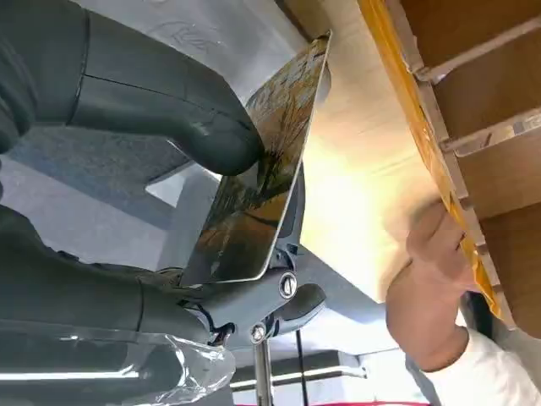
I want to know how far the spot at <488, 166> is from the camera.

It's 17.7 centimetres away.

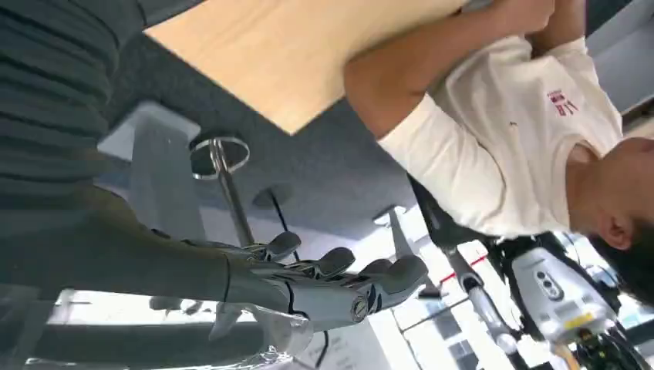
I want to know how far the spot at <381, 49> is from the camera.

It's 51.4 centimetres away.

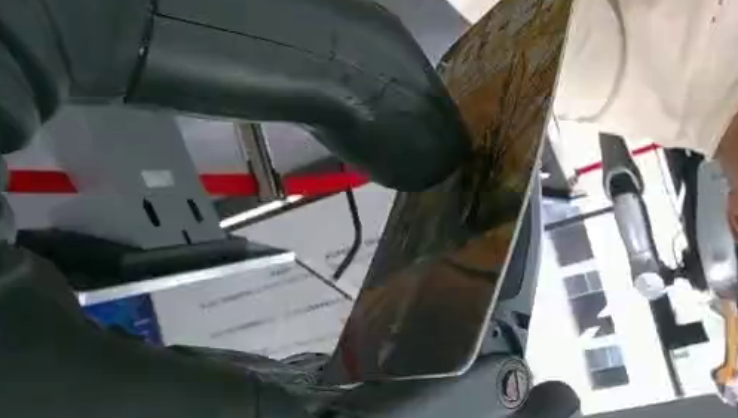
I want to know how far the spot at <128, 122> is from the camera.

It's 120.3 centimetres away.

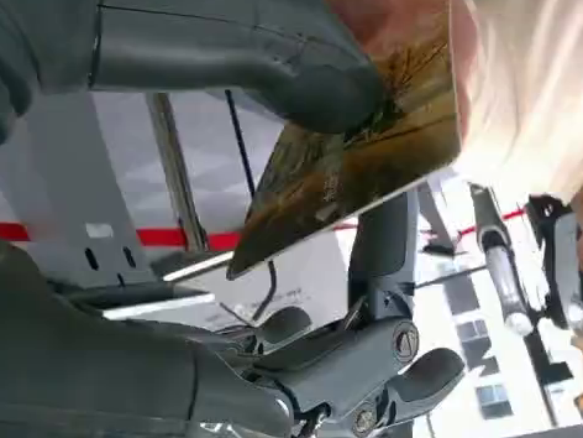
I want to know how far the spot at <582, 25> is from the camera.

It's 63.6 centimetres away.

